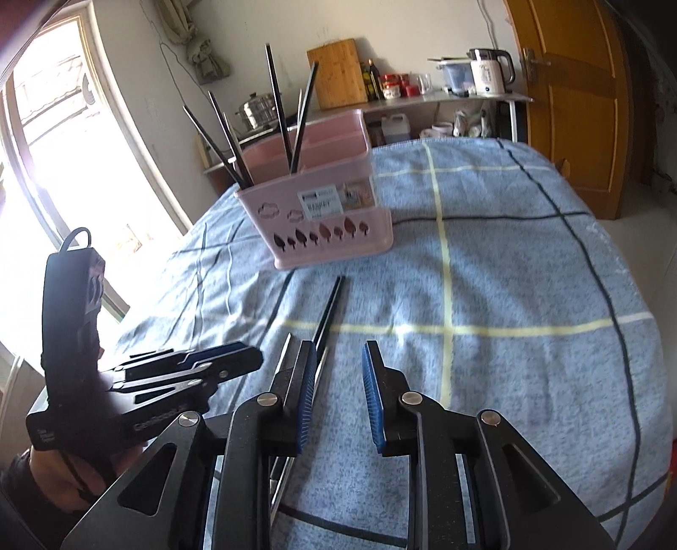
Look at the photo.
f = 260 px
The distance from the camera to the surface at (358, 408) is 168 millimeters.
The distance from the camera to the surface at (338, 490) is 129 millimeters.
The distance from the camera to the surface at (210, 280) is 349 millimeters.
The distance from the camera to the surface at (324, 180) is 228 millimeters.
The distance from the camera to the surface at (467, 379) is 154 millimeters.
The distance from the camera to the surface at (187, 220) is 1360 millimeters.
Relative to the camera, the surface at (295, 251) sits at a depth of 298 millimeters.
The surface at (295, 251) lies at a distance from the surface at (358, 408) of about 191 millimeters.
